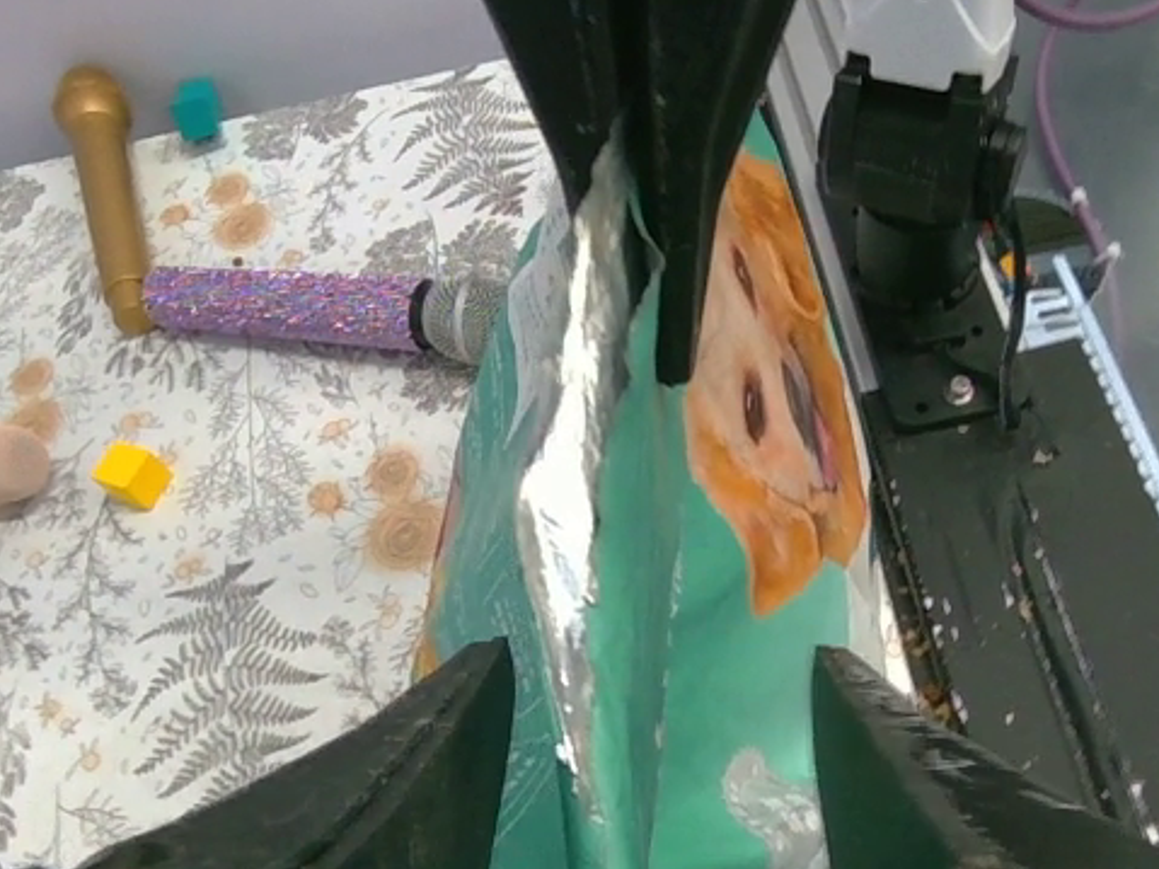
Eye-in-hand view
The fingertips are twelve inches off the tabletop.
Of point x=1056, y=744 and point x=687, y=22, point x=1056, y=744 is lower.
